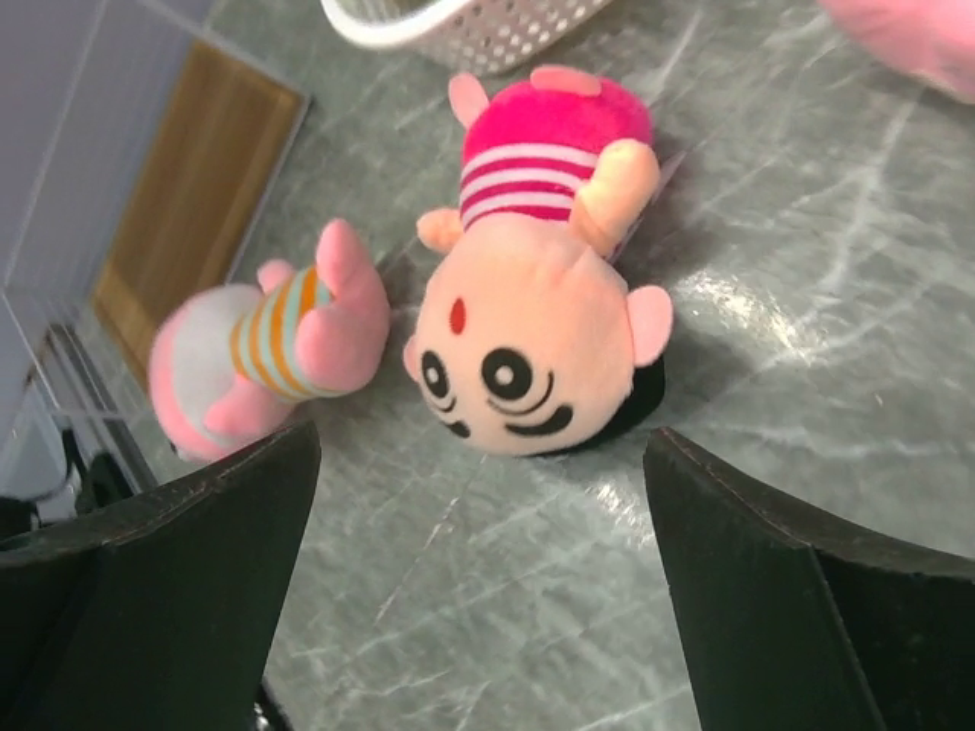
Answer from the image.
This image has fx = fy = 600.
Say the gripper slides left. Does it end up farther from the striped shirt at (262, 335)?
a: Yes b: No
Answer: b
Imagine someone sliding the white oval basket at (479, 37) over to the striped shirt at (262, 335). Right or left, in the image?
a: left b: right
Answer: a
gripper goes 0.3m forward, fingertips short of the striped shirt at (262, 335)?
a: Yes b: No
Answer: b
